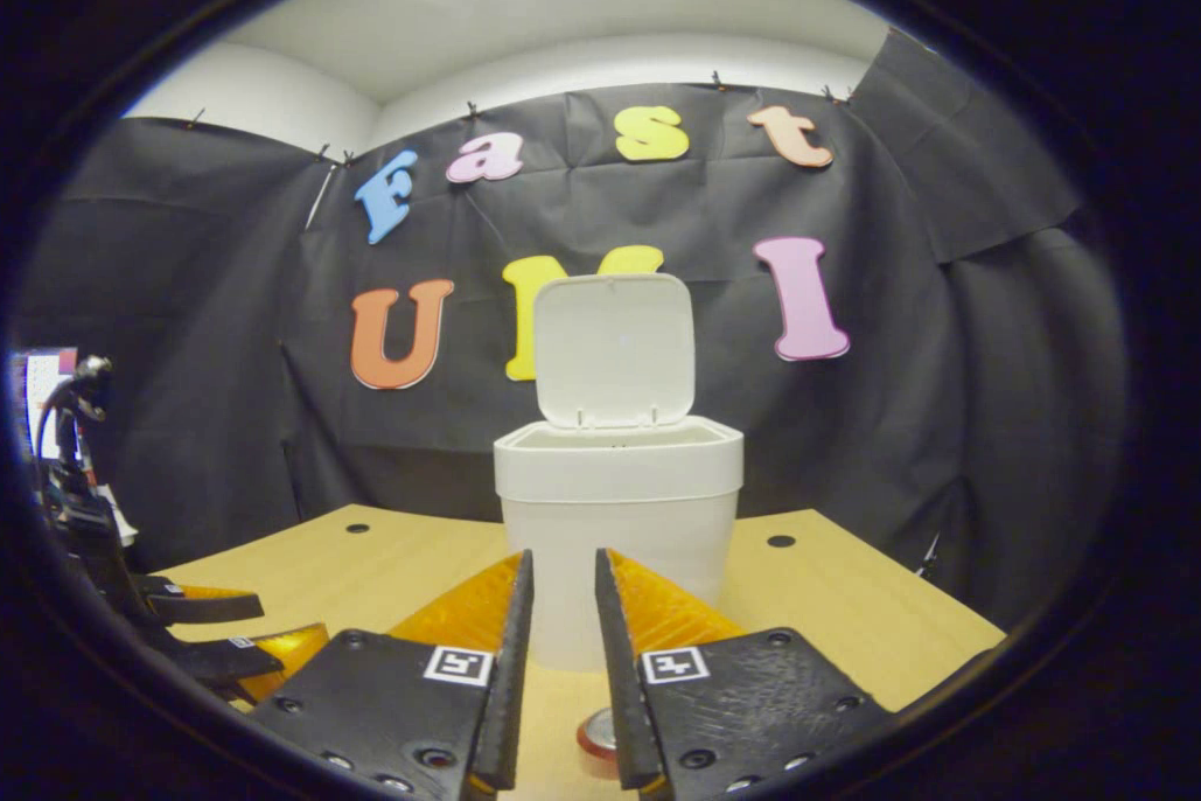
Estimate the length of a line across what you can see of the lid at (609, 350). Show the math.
Real size ≈ 18.8 cm
Edges: (534, 352), (693, 349)
Size in the image = sqrt((693 - 534)^2 + (352 - 349)^2) = 159 px
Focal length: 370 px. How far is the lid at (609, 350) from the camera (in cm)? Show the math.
Distance from the camera = focal length * real size / size in the image = 370 * 18.8 / 159 = 43.7 cm
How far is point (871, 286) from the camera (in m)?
0.58
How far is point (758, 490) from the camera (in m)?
0.67
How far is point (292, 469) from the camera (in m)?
0.85
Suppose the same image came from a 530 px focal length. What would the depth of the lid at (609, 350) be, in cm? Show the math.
Distance from the camera = focal length * real size / size in the image = 530 * 18.8 / 159 = 62.7 cm
